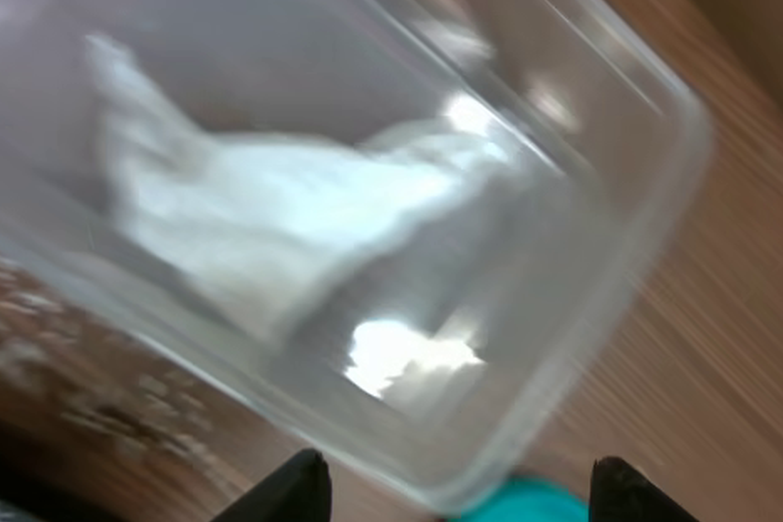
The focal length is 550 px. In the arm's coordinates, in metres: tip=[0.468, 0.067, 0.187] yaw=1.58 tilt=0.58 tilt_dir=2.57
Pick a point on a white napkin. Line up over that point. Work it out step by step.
White napkin: at (351, 202)
Where the gripper would land: (333, 360)
Gap right in the image ≈ 0.003 m
Gap up in the image ≈ 0.073 m
Image right, in the arm's axes = (cos(yaw), sin(yaw)) = (cos(1.58), sin(1.58)) = (-0.009, 1.000)
Image up, in the arm's axes = (-sin(yaw), cos(yaw)) = (-1.000, -0.009)
Move = gap right × image right + gap up × image up = 0.003 × (-0.009, 1.000) + 0.073 × (-1.000, -0.009) = (-0.073, 0.002) m
Goal = tip + move = (0.468, 0.067) + (-0.073, 0.002) = (0.395, 0.069) m
Length of the move = √((-0.073)² + 0.002²) = 0.073 m
Lined up before the move (within 0.02 m)? 0.073 ≥ 0.02, so no
